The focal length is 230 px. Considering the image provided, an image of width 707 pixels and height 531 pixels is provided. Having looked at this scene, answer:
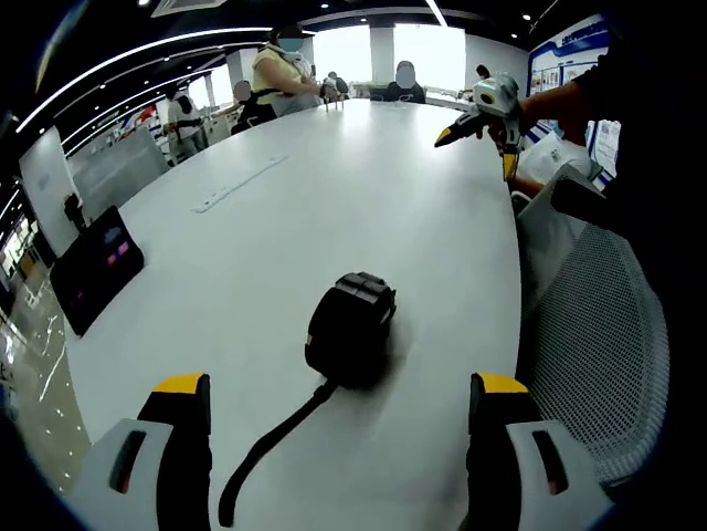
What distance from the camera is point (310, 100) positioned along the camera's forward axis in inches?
52.25

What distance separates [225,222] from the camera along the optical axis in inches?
15.52

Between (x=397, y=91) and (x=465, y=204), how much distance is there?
1925 mm

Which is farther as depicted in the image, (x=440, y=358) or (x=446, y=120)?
(x=446, y=120)

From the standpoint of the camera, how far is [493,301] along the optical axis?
248mm

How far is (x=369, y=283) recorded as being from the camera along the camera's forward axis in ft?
0.55

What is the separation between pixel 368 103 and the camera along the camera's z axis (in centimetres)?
144.5

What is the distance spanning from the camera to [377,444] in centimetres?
15.8

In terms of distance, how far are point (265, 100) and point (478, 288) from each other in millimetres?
1608

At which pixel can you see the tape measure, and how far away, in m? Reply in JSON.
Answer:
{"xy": [351, 328], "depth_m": 0.148}

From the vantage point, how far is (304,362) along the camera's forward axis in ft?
0.71

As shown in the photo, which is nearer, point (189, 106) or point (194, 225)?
point (194, 225)

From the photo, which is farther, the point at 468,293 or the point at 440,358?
the point at 468,293

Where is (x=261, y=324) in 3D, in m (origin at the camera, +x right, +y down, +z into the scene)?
(-0.098, 0.063, 0.247)

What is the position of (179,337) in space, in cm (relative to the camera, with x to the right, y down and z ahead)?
(-21.4, 8.8, 23.2)

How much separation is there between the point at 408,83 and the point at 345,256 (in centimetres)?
224.6

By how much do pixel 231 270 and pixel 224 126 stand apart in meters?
3.45

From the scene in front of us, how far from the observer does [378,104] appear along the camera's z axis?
55.06 inches
